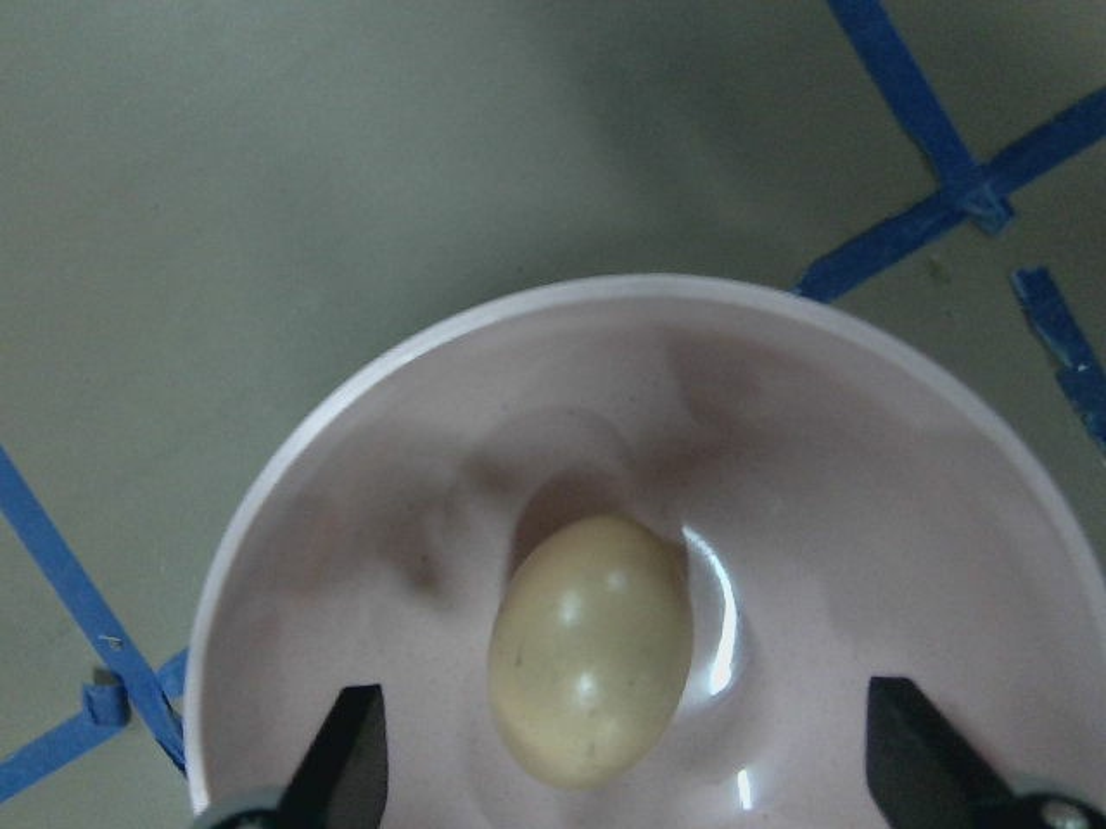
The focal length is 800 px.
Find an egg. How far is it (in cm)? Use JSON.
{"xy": [590, 651], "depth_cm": 15.7}
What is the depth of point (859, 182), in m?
0.183
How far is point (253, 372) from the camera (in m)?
0.195
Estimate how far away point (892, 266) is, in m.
0.184
